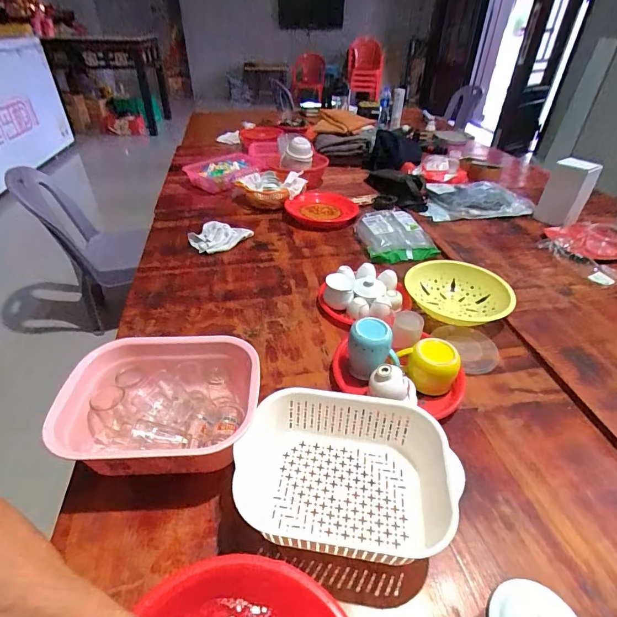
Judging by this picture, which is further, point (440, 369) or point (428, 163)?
point (428, 163)

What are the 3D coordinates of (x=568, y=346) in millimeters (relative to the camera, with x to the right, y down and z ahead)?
(570, 83, 819)

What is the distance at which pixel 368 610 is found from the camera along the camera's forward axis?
467 millimetres

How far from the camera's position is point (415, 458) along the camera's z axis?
620 mm

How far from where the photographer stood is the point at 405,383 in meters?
0.666

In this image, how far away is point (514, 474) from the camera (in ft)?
1.977

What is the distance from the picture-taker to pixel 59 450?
0.503m

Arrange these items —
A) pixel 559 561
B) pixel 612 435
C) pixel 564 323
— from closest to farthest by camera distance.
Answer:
pixel 559 561 → pixel 612 435 → pixel 564 323

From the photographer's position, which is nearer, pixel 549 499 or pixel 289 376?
pixel 549 499

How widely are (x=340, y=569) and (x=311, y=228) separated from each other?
1002mm

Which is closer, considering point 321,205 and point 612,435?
point 612,435

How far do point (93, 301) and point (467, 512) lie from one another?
1.486 meters

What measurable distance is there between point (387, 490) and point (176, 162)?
1.895m

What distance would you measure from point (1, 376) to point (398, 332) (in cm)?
172.4

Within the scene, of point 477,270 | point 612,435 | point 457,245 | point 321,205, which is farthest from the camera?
point 321,205

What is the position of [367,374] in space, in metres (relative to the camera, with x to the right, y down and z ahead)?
(0.115, 0.129, 0.732)

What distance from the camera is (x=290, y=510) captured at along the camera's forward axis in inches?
21.72

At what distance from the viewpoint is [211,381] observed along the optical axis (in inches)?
25.32

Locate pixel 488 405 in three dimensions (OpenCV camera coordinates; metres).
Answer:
(0.342, 0.185, 0.710)

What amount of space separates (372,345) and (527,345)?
40.1 centimetres

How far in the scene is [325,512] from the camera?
1.808 feet

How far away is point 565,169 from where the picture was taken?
122.4 centimetres

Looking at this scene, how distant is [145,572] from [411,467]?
40.7cm
